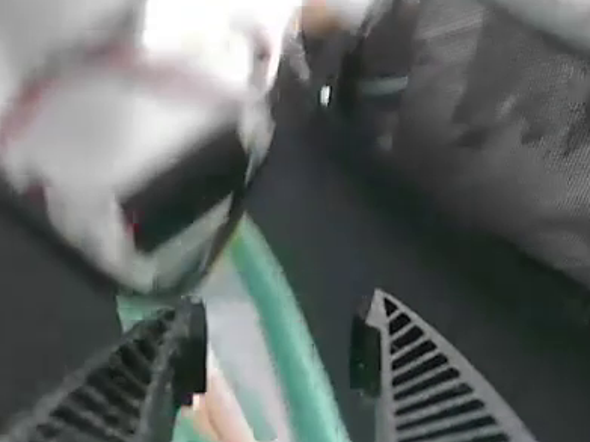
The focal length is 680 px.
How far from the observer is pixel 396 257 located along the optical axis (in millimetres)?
506

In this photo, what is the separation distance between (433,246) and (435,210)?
0.046m

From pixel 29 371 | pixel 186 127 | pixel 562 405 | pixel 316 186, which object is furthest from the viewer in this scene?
pixel 316 186

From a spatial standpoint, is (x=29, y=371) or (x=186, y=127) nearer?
(x=186, y=127)

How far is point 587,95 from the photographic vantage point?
0.561m

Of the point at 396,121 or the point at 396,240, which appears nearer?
the point at 396,240

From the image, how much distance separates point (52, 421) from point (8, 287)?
0.303 metres

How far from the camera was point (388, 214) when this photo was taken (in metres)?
0.542

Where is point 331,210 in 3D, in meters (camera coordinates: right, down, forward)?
(0.028, -0.008, 0.530)

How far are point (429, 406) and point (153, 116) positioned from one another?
8.5cm

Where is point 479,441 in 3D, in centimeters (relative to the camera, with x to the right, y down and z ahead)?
(2.4, 2.9, 9.3)

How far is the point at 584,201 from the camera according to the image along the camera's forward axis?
59.6cm

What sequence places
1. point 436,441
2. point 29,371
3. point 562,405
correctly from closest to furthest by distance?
1. point 436,441
2. point 29,371
3. point 562,405

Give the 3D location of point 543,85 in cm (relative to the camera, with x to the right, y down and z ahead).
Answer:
(21.1, -11.5, 59.0)

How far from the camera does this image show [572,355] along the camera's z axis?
1.546ft

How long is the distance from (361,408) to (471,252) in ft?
0.626

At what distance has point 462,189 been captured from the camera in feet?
2.174

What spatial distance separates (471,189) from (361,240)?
19.6cm

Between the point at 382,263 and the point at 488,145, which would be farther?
the point at 488,145

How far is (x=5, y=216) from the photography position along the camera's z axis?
41.8cm

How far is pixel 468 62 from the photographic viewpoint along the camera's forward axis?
2.033 feet

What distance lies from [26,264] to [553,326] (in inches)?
13.89

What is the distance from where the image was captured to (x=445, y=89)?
25.40 inches
